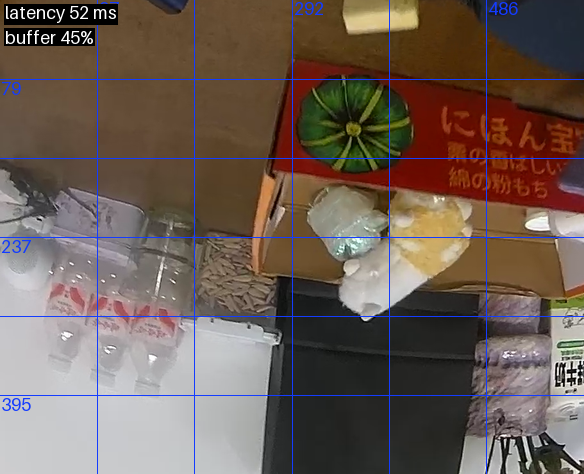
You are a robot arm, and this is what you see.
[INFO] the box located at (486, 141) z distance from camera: 23.6 centimetres.
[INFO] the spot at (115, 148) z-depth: 40.1 centimetres.
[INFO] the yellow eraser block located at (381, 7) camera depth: 17.5 centimetres.
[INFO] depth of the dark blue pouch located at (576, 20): 14.4 centimetres.
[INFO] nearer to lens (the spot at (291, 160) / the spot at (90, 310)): The spot at (291, 160).
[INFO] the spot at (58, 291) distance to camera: 58.3 centimetres.
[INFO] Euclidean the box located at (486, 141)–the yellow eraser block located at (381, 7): 10.1 centimetres.
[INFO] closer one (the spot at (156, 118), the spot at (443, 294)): The spot at (156, 118).
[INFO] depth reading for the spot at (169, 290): 55.7 centimetres.
